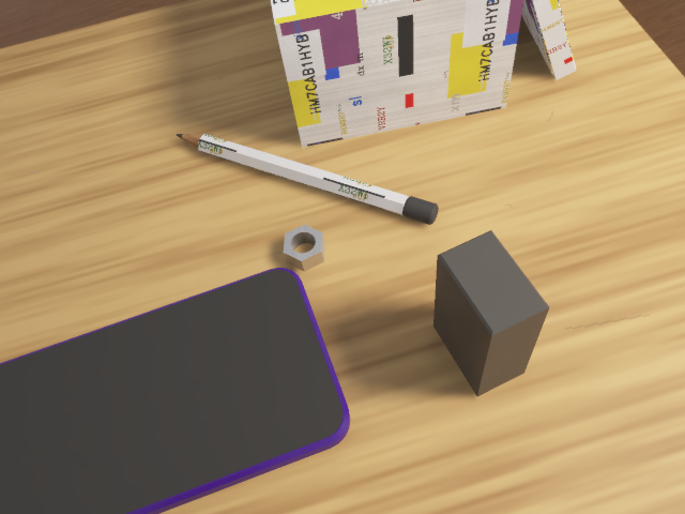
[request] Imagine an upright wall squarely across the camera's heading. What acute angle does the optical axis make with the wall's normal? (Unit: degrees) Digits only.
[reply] 57
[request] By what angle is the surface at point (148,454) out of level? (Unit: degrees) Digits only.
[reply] 0
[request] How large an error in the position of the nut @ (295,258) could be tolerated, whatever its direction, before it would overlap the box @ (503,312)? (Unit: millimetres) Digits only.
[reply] 54
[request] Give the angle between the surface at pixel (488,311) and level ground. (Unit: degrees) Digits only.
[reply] 0
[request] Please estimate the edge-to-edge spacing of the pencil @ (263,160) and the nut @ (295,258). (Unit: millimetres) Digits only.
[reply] 22
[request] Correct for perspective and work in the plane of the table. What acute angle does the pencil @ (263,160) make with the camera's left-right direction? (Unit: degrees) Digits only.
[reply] 25
